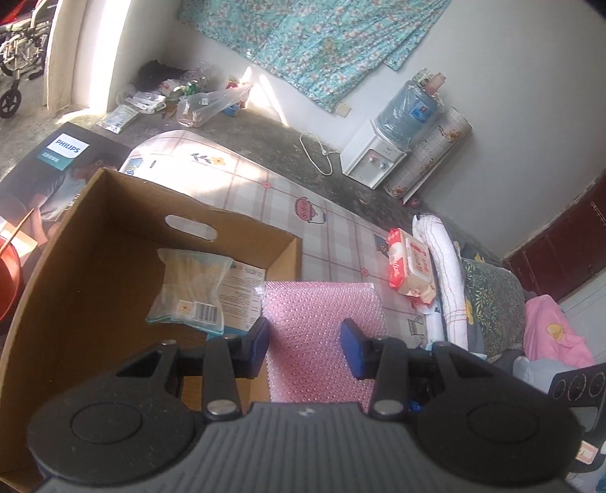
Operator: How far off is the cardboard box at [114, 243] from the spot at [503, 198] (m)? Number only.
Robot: 2.70
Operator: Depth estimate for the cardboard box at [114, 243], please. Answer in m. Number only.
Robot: 0.34
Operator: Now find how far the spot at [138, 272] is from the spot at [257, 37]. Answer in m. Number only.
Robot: 1.63
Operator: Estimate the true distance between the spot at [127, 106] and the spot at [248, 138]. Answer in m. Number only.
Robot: 0.74
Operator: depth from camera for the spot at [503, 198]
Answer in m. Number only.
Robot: 2.03
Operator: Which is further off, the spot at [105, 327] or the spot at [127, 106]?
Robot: spot at [127, 106]
